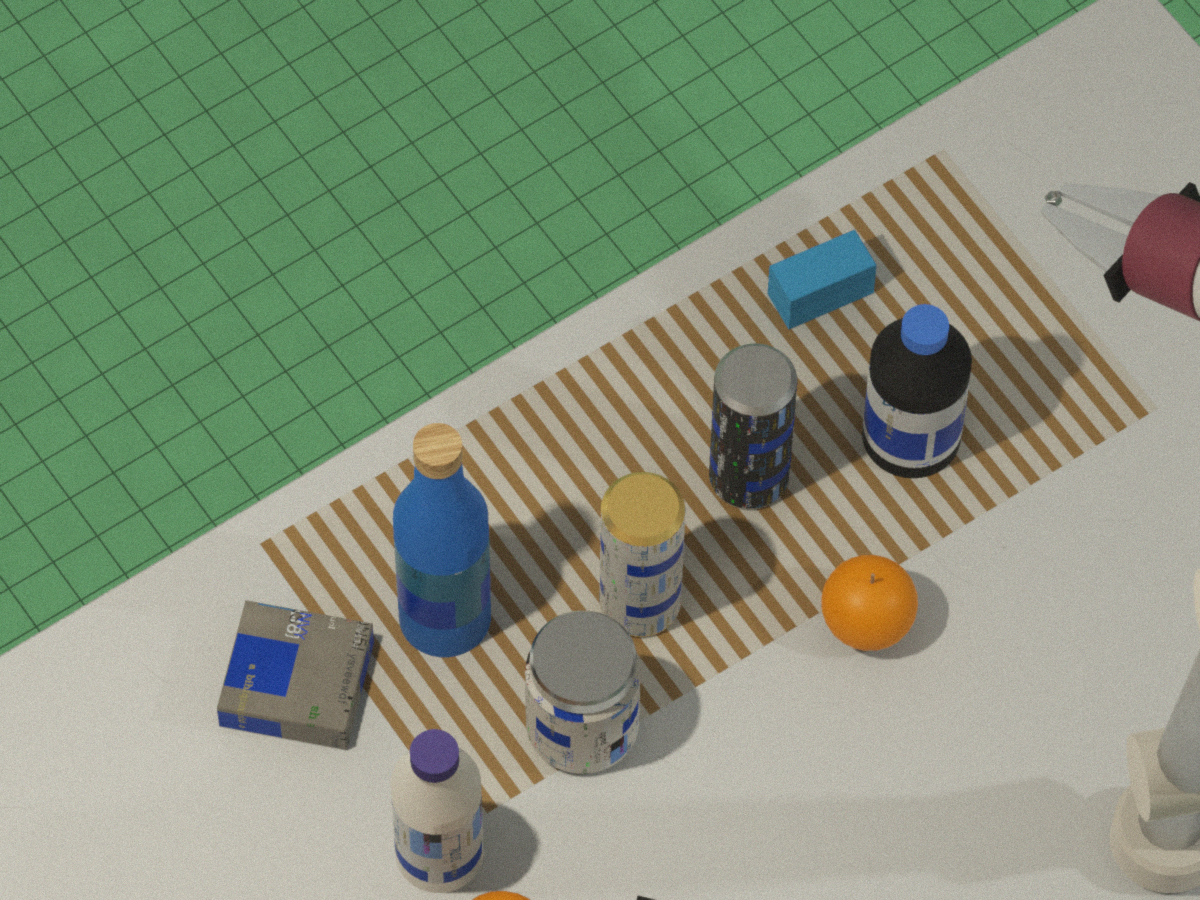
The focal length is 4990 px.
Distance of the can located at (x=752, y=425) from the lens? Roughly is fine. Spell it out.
three hundred eighteen centimetres
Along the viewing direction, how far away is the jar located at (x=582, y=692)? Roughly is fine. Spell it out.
three hundred eleven centimetres
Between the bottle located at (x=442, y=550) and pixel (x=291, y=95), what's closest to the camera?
the bottle located at (x=442, y=550)
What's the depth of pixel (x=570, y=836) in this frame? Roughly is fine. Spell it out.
three hundred seventeen centimetres
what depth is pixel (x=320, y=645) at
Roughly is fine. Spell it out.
three hundred twenty centimetres
